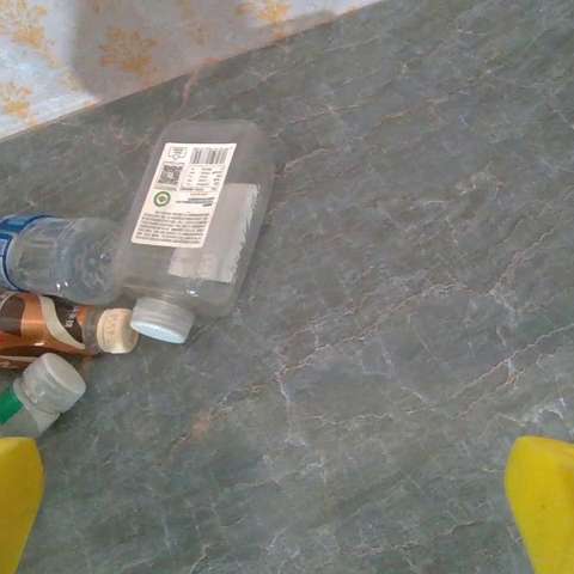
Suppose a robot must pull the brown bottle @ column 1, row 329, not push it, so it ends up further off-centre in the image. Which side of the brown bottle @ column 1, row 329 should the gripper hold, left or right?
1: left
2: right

1

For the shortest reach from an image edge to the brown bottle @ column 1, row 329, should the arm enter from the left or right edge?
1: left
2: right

1

